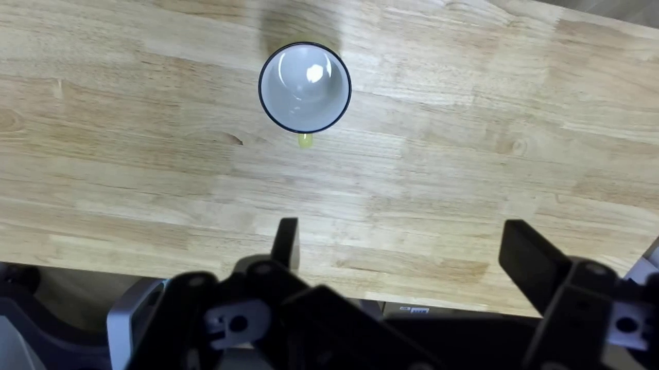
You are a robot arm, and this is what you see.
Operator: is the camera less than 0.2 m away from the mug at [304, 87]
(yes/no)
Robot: No.
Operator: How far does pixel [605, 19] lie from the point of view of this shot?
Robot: About 0.450 m.
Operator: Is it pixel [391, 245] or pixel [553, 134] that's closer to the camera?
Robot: Pixel [553, 134].
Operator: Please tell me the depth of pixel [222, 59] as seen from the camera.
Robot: About 0.454 m.
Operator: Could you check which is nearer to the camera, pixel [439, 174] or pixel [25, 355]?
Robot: Pixel [439, 174].
